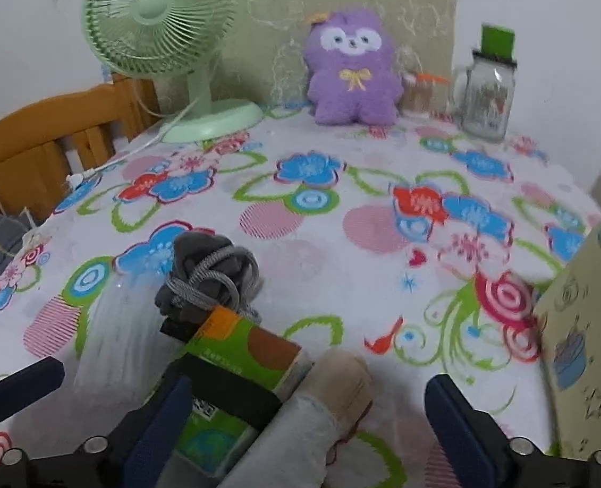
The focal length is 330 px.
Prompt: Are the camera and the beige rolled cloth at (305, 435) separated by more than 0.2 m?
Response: nope

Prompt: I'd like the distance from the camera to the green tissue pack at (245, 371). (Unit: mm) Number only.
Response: 137

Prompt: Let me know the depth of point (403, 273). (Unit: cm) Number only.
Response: 21.6

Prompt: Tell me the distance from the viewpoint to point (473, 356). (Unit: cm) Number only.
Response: 16.1

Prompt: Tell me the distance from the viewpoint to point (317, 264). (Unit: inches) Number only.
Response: 8.9

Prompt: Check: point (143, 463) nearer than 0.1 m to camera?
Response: yep

